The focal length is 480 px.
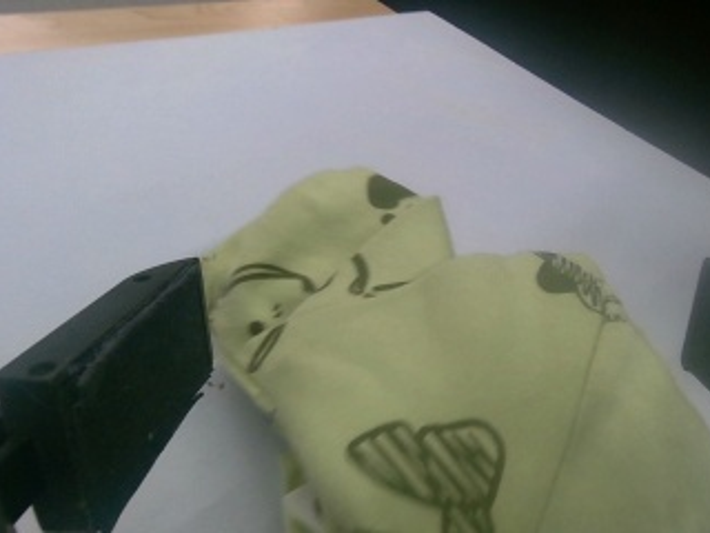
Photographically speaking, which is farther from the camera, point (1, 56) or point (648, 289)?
point (1, 56)

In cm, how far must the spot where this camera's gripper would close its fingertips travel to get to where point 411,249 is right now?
4.1

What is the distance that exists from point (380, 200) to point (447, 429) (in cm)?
10.4

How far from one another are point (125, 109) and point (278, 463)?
0.229 meters

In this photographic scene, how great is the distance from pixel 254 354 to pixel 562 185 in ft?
0.869

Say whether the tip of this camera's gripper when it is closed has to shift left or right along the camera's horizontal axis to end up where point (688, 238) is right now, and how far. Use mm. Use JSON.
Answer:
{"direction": "right", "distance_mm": 208}

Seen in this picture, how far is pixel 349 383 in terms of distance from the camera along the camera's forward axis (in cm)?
9.8

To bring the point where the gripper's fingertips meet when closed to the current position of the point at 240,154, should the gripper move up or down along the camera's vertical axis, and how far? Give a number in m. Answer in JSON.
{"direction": "up", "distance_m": 0.066}

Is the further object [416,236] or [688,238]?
[688,238]

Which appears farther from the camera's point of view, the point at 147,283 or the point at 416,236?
the point at 416,236

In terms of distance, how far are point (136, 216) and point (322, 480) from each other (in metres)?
0.188

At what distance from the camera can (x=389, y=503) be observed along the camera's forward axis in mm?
81

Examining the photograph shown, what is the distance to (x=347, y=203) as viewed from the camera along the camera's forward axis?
0.173m

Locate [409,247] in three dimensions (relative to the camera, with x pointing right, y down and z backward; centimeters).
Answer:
(1.7, -0.6, -15.1)

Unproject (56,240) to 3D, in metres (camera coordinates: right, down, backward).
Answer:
(-0.127, -0.011, -0.217)

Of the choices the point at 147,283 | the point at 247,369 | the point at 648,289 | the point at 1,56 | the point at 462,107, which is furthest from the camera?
the point at 462,107

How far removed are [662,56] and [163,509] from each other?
0.514 metres

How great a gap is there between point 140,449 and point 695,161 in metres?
0.496

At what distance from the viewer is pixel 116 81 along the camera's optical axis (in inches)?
12.26

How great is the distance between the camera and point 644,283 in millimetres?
267

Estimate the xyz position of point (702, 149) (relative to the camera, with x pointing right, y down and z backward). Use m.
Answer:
(0.316, -0.106, -0.411)

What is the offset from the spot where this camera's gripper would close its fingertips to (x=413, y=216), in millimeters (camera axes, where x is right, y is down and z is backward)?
(1, -19, -53)

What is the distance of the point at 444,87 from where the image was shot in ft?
1.297

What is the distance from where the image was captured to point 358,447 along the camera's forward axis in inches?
3.40

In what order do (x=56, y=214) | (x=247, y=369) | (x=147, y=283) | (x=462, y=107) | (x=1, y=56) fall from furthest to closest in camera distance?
1. (x=462, y=107)
2. (x=1, y=56)
3. (x=56, y=214)
4. (x=247, y=369)
5. (x=147, y=283)

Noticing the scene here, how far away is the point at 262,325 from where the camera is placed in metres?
0.148

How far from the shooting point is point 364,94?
0.362 metres
